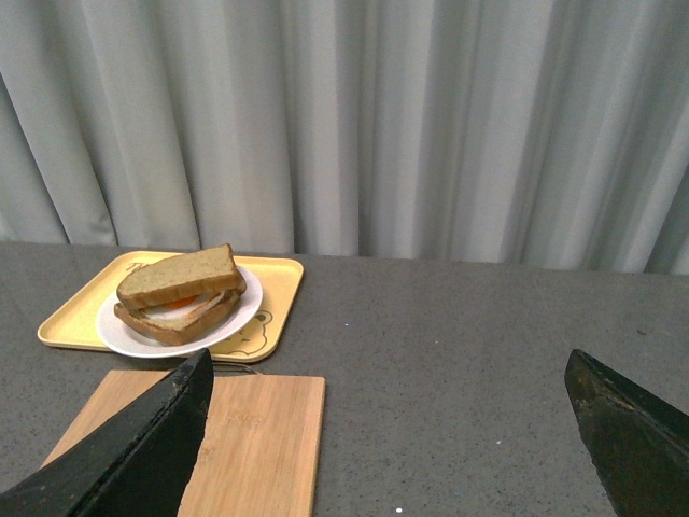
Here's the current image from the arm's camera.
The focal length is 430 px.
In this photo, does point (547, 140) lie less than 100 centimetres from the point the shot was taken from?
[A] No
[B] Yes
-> [B] Yes
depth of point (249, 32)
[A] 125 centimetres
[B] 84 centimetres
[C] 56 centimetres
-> [C] 56 centimetres
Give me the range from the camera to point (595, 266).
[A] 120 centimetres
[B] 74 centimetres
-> [B] 74 centimetres
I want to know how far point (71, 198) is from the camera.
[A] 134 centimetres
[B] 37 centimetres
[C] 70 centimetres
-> [C] 70 centimetres
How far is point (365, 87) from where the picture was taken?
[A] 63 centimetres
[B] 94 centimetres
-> [A] 63 centimetres
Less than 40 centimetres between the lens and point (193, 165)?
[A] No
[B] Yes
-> [A] No
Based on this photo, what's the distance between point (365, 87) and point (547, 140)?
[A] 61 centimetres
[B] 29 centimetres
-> [B] 29 centimetres
